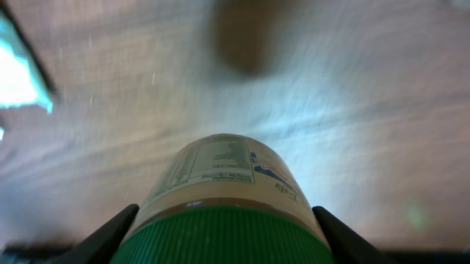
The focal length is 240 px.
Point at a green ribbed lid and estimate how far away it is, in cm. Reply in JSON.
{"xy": [221, 234], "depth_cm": 5.9}
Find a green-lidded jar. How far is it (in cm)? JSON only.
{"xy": [225, 213], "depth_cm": 6.4}
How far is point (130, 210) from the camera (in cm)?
8.5
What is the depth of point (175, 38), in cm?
14.8
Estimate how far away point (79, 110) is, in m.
0.196
